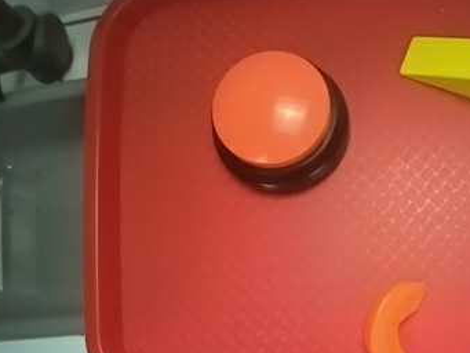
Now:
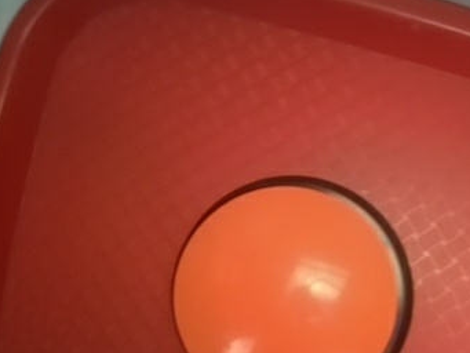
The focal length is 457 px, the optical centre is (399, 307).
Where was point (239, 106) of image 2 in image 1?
[226, 43]
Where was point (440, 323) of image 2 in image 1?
[370, 121]
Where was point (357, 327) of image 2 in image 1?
[311, 111]
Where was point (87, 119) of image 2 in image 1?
[147, 75]
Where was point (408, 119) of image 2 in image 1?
[319, 20]
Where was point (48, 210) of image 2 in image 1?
[137, 127]
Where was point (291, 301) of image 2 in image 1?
[273, 106]
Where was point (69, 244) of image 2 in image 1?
[153, 141]
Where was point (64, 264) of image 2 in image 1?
[152, 152]
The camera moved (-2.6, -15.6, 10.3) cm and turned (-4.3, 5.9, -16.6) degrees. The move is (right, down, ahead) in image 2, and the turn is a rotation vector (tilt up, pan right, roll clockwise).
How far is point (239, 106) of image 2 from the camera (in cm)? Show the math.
Same point in image 1: (226, 43)
Lens distortion: too large to triangulate
Depth by eye ≈ 17.3 cm
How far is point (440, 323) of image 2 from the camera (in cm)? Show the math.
Same point in image 1: (370, 121)
Lens distortion: small
With the camera's turn undone = (370, 121) rotated by (4.3, -5.9, 16.6) degrees = (383, 71)
Disparity in y = 71 - 323 = -252 px
Pixels from centre = 71 - 307 = -236 px
Depth = (focal length * move down - pixels from centre * move ahead) / disparity = (457 * (-15.6) - (-236) * 10.3) / (-252) = (-7129.2 - (-2430.8)) / (-252) = -4698.4 / (-252) = 18.6 cm
